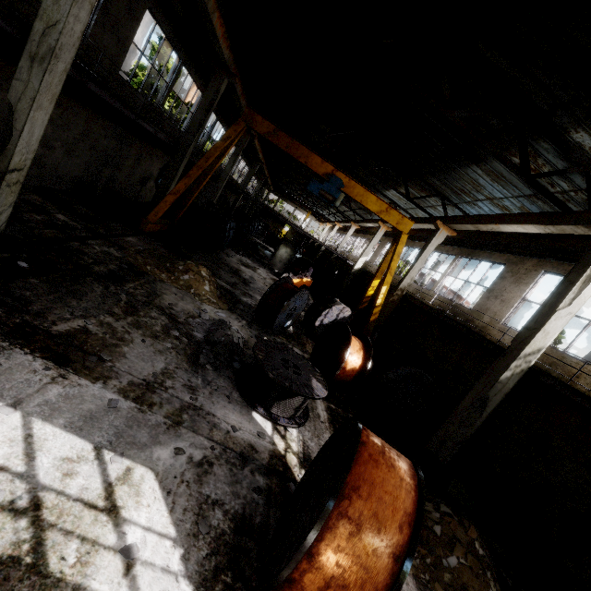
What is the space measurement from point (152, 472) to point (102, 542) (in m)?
0.94

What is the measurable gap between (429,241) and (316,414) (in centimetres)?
1112

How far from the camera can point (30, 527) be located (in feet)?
9.14

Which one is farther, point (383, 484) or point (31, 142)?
point (31, 142)

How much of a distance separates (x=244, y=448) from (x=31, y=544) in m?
2.95

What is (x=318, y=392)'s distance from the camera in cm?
667

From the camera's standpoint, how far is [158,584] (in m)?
2.95

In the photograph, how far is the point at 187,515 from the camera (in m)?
3.68

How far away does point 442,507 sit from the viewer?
6.01 metres

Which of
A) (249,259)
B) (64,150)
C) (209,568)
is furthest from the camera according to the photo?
(249,259)

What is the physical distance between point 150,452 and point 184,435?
0.64 m

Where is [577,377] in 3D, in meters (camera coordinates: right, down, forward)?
(8.43, 2.44, 8.83)

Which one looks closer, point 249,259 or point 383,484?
point 383,484

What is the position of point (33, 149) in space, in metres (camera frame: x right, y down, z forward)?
(-5.52, -3.08, 6.23)

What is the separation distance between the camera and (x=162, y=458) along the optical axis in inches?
164

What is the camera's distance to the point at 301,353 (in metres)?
11.0

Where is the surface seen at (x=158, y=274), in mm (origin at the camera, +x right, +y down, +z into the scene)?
(-4557, -690, 9820)

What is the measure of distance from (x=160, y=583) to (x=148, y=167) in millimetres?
18941

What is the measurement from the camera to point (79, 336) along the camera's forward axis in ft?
17.5

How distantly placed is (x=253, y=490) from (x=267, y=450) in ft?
3.21

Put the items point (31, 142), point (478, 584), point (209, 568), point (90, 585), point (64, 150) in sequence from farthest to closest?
point (64, 150) → point (31, 142) → point (478, 584) → point (209, 568) → point (90, 585)

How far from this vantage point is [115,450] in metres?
3.89
